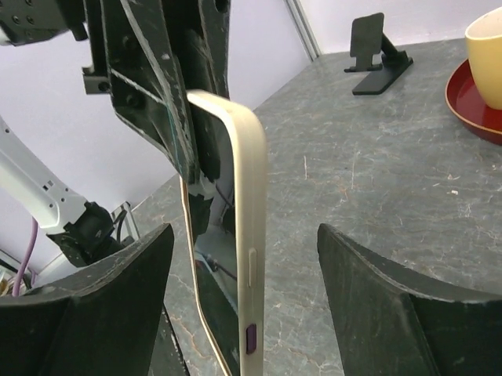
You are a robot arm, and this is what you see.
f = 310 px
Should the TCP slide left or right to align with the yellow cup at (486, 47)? right
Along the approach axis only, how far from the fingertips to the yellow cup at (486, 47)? 25.8 cm
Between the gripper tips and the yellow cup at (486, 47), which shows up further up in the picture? the yellow cup at (486, 47)
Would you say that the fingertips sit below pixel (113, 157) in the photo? yes
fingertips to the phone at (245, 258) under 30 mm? no
